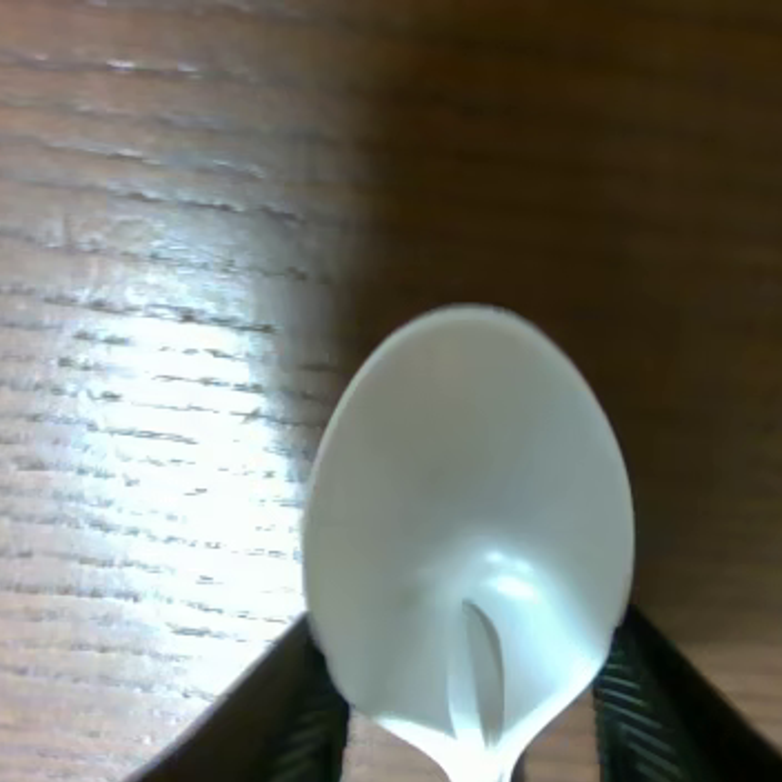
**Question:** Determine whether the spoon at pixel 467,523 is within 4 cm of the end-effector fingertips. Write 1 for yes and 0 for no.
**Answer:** 1

